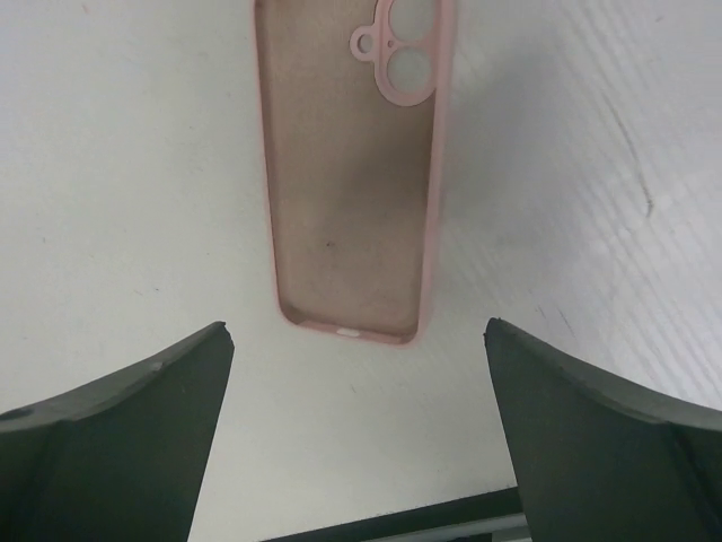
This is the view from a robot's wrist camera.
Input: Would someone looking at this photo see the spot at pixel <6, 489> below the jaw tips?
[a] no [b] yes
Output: b
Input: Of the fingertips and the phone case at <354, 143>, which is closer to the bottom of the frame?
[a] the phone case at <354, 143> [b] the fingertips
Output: b
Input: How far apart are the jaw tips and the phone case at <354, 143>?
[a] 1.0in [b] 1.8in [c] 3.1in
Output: c
